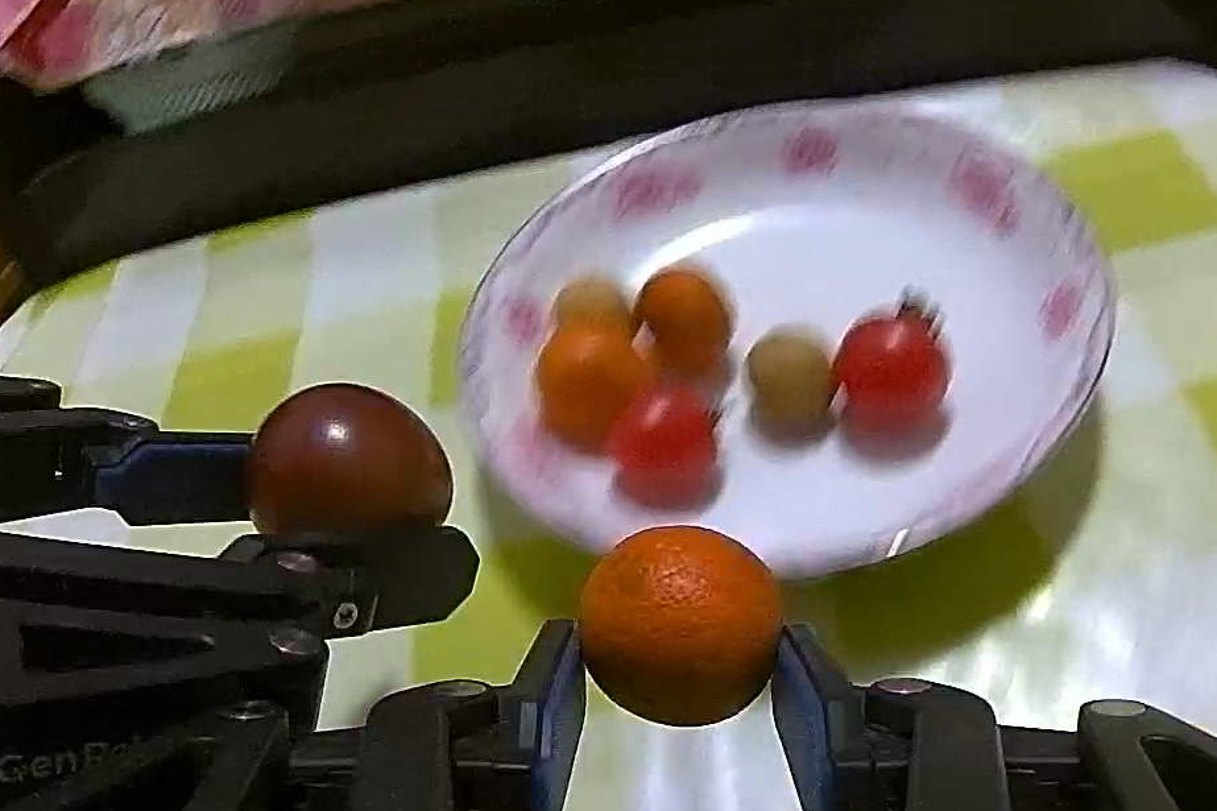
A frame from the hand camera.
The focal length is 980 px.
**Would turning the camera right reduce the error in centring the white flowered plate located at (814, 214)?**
Yes.

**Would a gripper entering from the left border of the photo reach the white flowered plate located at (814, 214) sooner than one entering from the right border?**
No.

